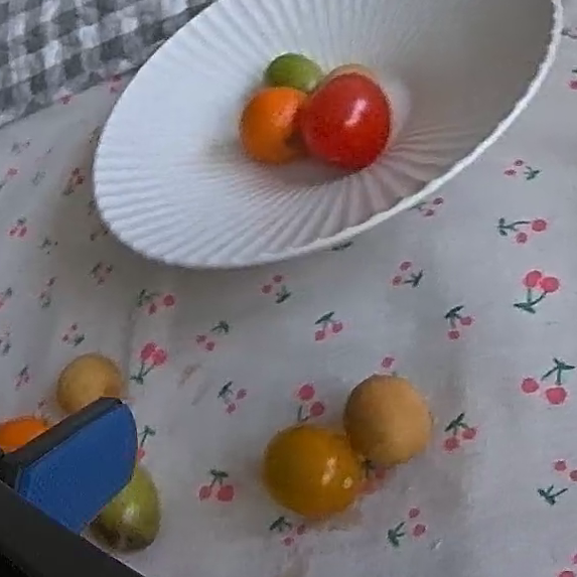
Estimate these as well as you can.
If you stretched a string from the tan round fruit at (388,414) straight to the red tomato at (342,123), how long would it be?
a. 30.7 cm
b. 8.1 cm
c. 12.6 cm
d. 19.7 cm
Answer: c
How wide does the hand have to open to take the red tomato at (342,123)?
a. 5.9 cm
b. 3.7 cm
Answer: b
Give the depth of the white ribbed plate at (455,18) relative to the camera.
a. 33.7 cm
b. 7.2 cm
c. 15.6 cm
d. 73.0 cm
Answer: a
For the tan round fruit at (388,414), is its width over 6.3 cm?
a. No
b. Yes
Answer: a
